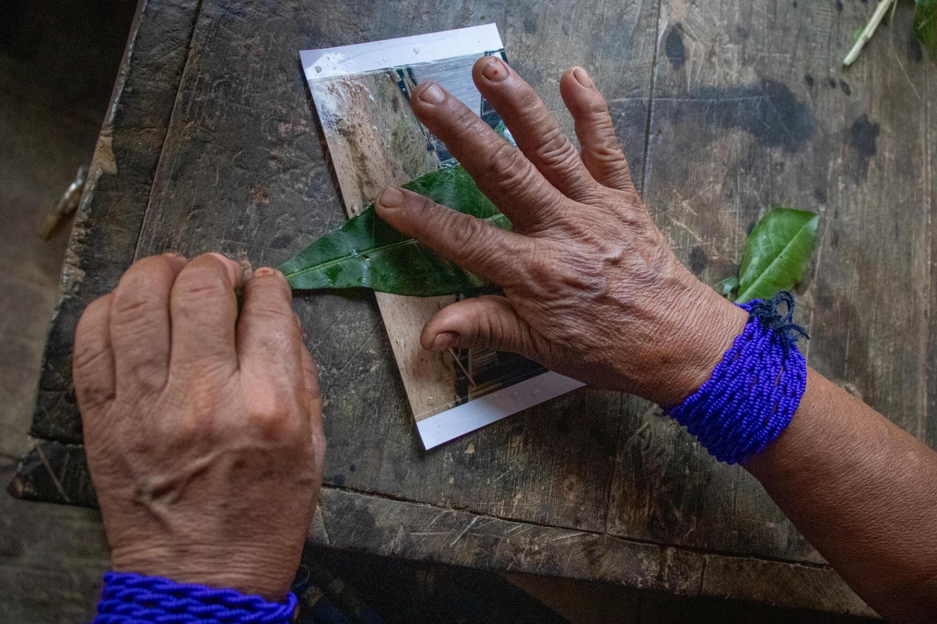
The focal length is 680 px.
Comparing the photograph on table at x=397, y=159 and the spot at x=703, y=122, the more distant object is the spot at x=703, y=122.
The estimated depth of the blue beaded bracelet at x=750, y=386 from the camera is 25 centimetres.
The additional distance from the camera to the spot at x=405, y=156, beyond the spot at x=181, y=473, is 7 centimetres.
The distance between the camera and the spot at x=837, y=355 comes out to 31 centimetres.
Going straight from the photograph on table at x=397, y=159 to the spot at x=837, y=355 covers 22 centimetres.
